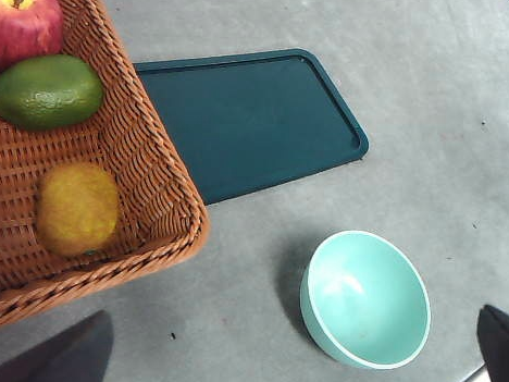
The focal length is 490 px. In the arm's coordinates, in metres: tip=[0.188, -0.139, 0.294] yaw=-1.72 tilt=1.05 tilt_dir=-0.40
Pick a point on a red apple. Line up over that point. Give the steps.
Red apple: at (13, 16)
Going straight down, the gripper lands: below the image
Offset right in the image ≈ -0.157 m
Offset up in the image ≈ 0.283 m
Image right, in the arm's axes = (cos(yaw), sin(yaw)) = (cos(-1.72), sin(-1.72)) = (-0.149, -0.989)
Image up, in the arm's axes = (-sin(yaw), cos(yaw)) = (0.989, -0.149)
Move = offset right · image right + offset up · image up = -0.157 · (-0.149, -0.989) + 0.283 · (0.989, -0.149) = (0.303, 0.113) m
New position = tip + move = (0.188, -0.139) + (0.303, 0.113) = (0.491, -0.026) m
Distance to move = √(0.303² + 0.113²) = 0.323 m
Lined up before the move (within 0.02 m)? 0.323 ≥ 0.02, so no
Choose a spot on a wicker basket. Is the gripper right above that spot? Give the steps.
Wicker basket: at (153, 175)
Going straight down, the gripper lands: below the image
Offset right in the image ≈ -0.033 m
Offset up in the image ≈ 0.201 m
Image right, in the arm's axes = (cos(yaw), sin(yaw)) = (cos(-1.72), sin(-1.72)) = (-0.149, -0.989)
Image up, in the arm's axes = (-sin(yaw), cos(yaw)) = (0.989, -0.149)
Move = offset right · image right + offset up · image up = -0.033 · (-0.149, -0.989) + 0.201 · (0.989, -0.149) = (0.204, 0.003) m
New position = tip + move = (0.188, -0.139) + (0.204, 0.003) = (0.392, -0.136) m
Distance to move = √(0.204² + 0.003²) = 0.204 m
Lined up (within 0.02 m)? 0.204 ≥ 0.02, so no
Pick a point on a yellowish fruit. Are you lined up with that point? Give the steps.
Yellowish fruit: at (77, 208)
Going straight down, the gripper lands: below the image
Offset right in the image ≈ -0.078 m
Offset up in the image ≈ 0.151 m
Image right, in the arm's axes = (cos(yaw), sin(yaw)) = (cos(-1.72), sin(-1.72)) = (-0.149, -0.989)
Image up, in the arm's axes = (-sin(yaw), cos(yaw)) = (0.989, -0.149)
Move = offset right · image right + offset up · image up = -0.078 · (-0.149, -0.989) + 0.151 · (0.989, -0.149) = (0.161, 0.055) m
New position = tip + move = (0.188, -0.139) + (0.161, 0.055) = (0.349, -0.084) m
Distance to move = √(0.161² + 0.055²) = 0.170 m
Lined up (within 0.02 m)? 0.170 ≥ 0.02, so no
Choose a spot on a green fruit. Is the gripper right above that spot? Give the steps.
Green fruit: at (46, 90)
Going straight down, the gripper lands: below the image
Offset right in the image ≈ -0.122 m
Offset up in the image ≈ 0.241 m
Image right, in the arm's axes = (cos(yaw), sin(yaw)) = (cos(-1.72), sin(-1.72)) = (-0.149, -0.989)
Image up, in the arm's axes = (-sin(yaw), cos(yaw)) = (0.989, -0.149)
Move = offset right · image right + offset up · image up = -0.122 · (-0.149, -0.989) + 0.241 · (0.989, -0.149) = (0.257, 0.085) m
New position = tip + move = (0.188, -0.139) + (0.257, 0.085) = (0.445, -0.054) m
Distance to move = √(0.257² + 0.085²) = 0.271 m
Lined up (within 0.02 m)? 0.271 ≥ 0.02, so no
